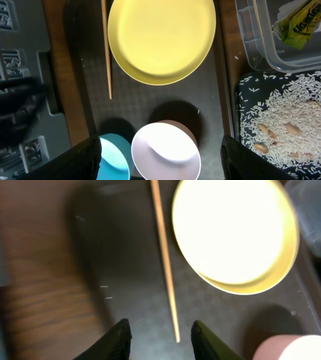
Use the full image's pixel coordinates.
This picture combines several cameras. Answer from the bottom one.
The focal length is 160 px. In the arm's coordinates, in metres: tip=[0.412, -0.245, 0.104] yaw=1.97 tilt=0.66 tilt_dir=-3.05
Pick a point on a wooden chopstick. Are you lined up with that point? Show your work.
Wooden chopstick: at (164, 265)
Going straight down, the gripper lands at: (141, 312)
Gap right in the picture ≈ 0.027 m
Gap up in the picture ≈ 0.057 m
Picture right, in the arm's axes = (cos(yaw), sin(yaw)) = (cos(1.97), sin(1.97)) = (-0.389, 0.921)
Picture up, in the arm's axes = (-sin(yaw), cos(yaw)) = (-0.921, -0.389)
Move = gap right · picture right + gap up · picture up = 0.027 · (-0.389, 0.921) + 0.057 · (-0.921, -0.389) = (-0.063, 0.003) m
New position = tip + move = (0.412, -0.245) + (-0.063, 0.003) = (0.349, -0.242) m
Length of the move = √((-0.063)² + 0.003²) = 0.063 m
Lined up (within 0.02 m)? 0.063 ≥ 0.02, so no
